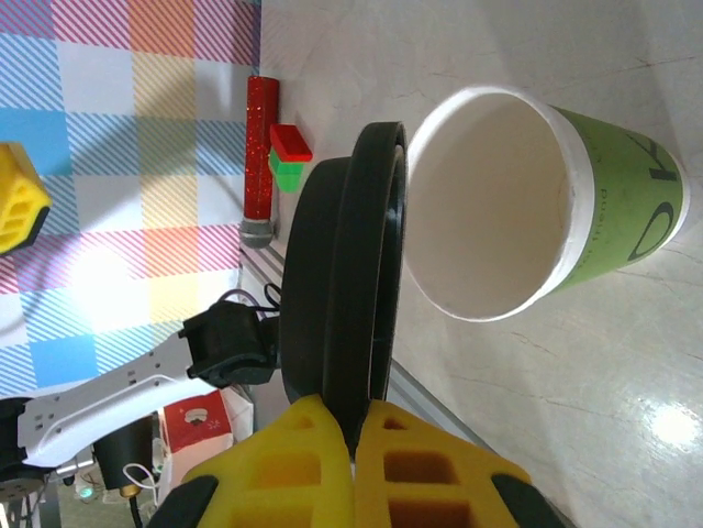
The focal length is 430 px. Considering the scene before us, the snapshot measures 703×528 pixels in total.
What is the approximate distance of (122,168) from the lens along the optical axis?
0.644 meters

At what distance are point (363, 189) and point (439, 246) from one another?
0.342ft

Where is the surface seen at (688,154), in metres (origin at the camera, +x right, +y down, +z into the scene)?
(0.153, -0.050, 0.191)

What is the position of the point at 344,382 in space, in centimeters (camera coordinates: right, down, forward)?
(0.0, 2.2, 8.2)

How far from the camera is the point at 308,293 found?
3.76 inches

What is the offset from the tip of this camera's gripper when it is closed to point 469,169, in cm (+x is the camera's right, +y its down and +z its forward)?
(4.9, -7.4, 8.2)

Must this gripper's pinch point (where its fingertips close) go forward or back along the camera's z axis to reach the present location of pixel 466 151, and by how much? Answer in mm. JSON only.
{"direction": "forward", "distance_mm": 80}

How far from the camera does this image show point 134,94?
2.024 feet

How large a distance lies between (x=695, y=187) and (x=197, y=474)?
0.228m

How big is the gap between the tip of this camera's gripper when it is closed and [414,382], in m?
0.304

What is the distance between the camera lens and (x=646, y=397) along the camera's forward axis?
216mm

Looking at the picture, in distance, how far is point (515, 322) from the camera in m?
0.281

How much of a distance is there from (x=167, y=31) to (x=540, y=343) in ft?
2.092

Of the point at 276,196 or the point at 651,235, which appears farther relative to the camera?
the point at 276,196

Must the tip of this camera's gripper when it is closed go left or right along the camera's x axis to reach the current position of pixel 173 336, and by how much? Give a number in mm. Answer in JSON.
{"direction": "left", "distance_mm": 188}

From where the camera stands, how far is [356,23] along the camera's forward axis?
0.401 metres

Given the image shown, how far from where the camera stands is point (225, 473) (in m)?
0.063

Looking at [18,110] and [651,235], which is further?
[18,110]

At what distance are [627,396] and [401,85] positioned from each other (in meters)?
0.273

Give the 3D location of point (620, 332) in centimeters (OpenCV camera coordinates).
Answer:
(14.4, 3.5, 22.4)

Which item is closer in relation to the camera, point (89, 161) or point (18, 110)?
point (18, 110)

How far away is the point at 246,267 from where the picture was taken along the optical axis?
0.767 m

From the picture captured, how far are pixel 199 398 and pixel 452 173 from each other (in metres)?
0.788

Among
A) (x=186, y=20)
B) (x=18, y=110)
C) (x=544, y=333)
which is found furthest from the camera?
(x=186, y=20)

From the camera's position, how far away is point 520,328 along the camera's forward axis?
0.279 m

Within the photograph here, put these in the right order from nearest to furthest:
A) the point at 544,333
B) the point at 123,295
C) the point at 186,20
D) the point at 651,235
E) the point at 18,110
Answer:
the point at 651,235, the point at 544,333, the point at 18,110, the point at 186,20, the point at 123,295
